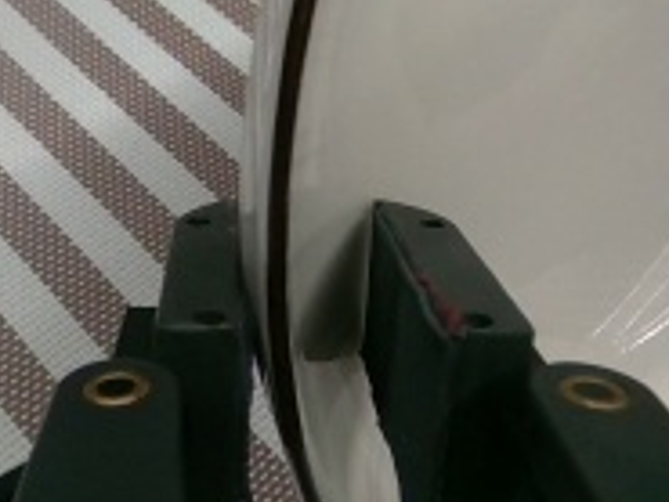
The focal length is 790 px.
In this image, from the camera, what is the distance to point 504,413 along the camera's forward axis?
0.257 feet

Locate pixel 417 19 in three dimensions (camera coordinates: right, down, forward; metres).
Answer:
(0.010, -0.028, 0.096)

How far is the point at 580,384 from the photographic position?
76mm

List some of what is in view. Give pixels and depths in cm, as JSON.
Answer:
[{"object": "plate", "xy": [623, 124], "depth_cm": 15.0}]

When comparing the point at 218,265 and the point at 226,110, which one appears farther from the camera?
the point at 226,110

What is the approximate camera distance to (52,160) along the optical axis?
181 millimetres

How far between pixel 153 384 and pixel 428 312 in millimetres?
28

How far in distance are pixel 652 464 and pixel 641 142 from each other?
0.107 meters

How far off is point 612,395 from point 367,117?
0.137 feet

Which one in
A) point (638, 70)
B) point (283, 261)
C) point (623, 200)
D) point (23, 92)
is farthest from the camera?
point (23, 92)

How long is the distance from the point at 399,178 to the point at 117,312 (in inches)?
3.29

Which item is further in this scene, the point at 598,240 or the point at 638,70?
the point at 598,240

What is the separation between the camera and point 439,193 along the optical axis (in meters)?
0.119

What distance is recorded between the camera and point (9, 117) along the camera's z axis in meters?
0.185

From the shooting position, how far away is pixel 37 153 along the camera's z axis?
18.2 centimetres

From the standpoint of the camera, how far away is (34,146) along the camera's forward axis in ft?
0.599

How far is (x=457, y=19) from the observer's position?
0.101 meters

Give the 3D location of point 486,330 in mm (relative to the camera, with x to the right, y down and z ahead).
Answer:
(14, 7, 75)
